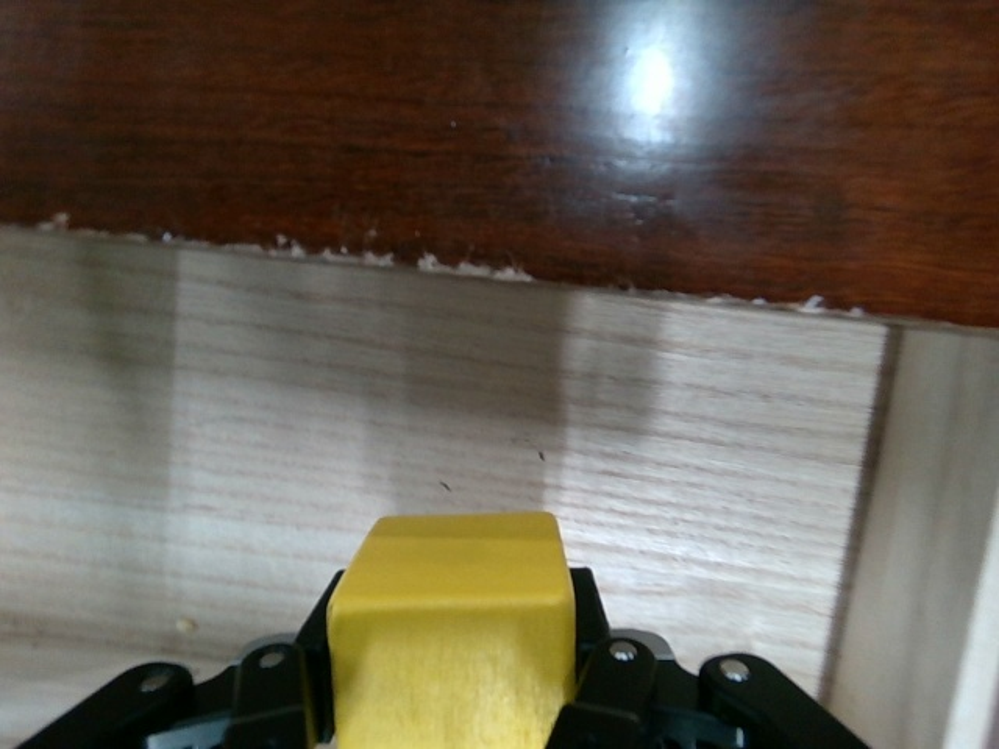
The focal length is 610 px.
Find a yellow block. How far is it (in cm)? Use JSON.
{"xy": [453, 612], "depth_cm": 11.7}
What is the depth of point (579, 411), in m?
0.20
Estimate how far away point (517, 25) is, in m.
0.12
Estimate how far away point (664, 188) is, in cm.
11.8
